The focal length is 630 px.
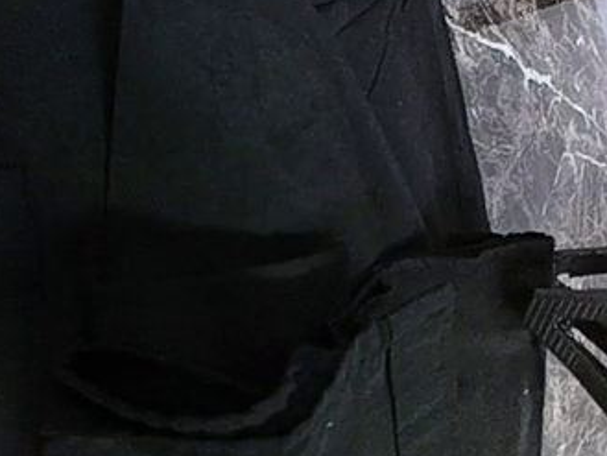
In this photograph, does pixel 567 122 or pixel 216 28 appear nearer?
pixel 216 28

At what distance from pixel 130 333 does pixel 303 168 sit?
8.1 centimetres

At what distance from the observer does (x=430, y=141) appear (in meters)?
0.280

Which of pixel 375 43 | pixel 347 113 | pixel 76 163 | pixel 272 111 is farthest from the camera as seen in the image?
pixel 375 43

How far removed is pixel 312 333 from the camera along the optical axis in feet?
0.646

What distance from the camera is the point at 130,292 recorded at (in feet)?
0.542

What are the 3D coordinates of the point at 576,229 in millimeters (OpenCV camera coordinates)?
(208, 3, 453)

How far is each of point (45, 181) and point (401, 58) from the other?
168 mm

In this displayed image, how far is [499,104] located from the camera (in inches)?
14.95

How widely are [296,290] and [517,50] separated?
308 millimetres

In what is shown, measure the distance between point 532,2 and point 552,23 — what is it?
1.51 inches

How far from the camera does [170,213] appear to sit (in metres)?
0.177

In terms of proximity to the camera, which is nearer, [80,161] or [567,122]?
[80,161]

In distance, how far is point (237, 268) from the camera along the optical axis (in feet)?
0.604

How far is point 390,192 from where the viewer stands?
0.245m

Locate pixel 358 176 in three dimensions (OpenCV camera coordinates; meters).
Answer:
(0.021, -0.019, 0.234)

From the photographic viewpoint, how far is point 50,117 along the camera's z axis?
0.519 ft

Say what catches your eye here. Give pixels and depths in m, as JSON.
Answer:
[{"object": "shirt", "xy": [244, 124], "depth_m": 0.189}]
